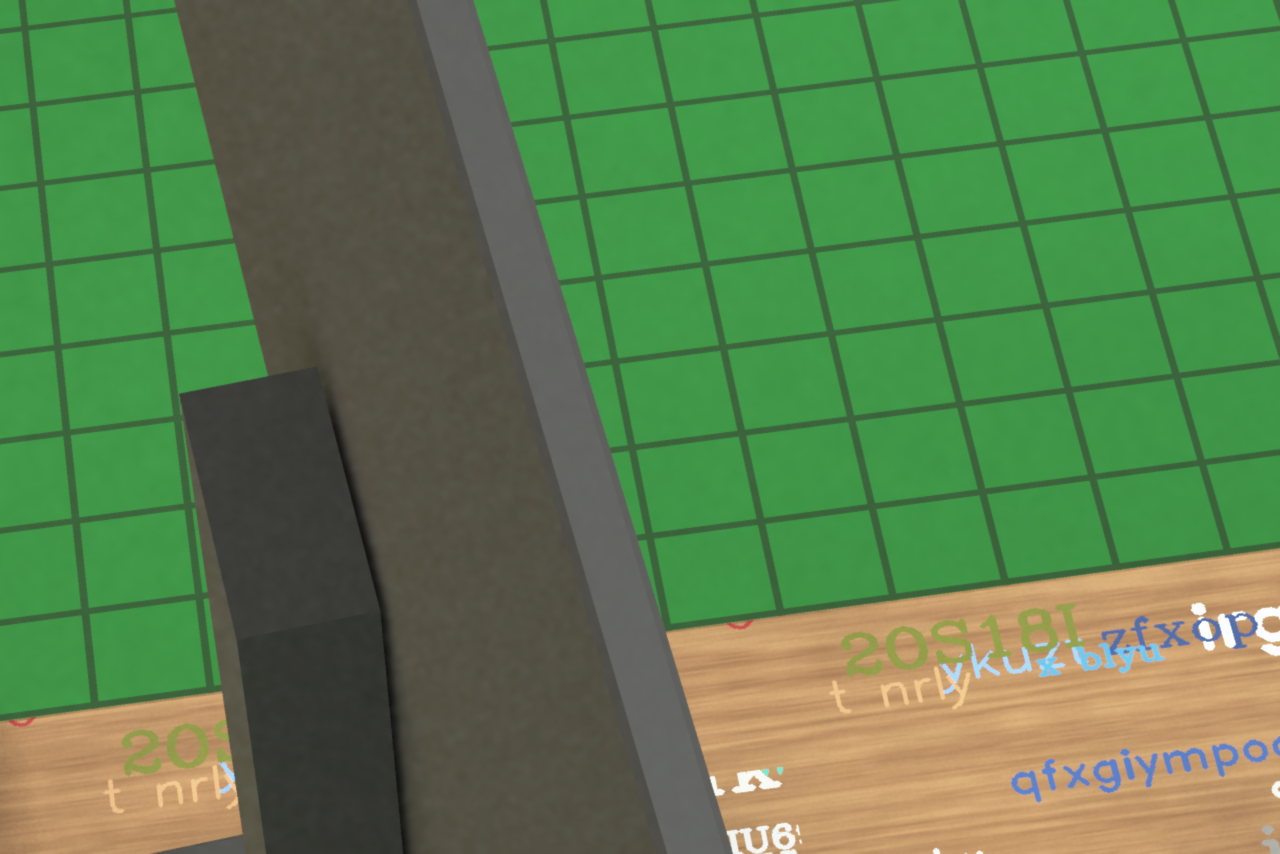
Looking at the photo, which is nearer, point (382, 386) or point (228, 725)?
point (382, 386)

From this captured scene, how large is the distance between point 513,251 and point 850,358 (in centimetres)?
173.1

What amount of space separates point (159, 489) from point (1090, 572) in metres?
0.450

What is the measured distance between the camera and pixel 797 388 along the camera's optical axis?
2.259 m

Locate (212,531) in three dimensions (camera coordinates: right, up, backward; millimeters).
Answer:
(-74, -18, -799)

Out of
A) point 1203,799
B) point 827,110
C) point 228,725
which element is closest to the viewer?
point 228,725

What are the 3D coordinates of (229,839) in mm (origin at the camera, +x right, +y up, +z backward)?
(-96, -97, -1079)

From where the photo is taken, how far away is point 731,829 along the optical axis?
1.091m

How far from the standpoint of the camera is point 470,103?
558mm

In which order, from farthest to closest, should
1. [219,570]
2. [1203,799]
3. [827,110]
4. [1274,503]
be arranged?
[827,110]
[1274,503]
[1203,799]
[219,570]

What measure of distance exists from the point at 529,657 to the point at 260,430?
23.9 centimetres

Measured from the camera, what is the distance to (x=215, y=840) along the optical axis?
108.1 centimetres

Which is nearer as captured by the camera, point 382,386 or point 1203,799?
point 382,386

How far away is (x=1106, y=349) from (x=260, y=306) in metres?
1.342

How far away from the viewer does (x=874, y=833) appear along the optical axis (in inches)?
42.92

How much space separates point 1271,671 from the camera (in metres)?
1.118

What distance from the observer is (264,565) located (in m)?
0.794

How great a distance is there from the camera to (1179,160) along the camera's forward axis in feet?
7.700

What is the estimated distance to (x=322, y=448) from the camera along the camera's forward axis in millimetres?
809

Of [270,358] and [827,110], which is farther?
[827,110]

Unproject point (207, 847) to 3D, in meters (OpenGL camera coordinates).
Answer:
(-0.101, -0.098, -1.078)

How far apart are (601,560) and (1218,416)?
5.753ft
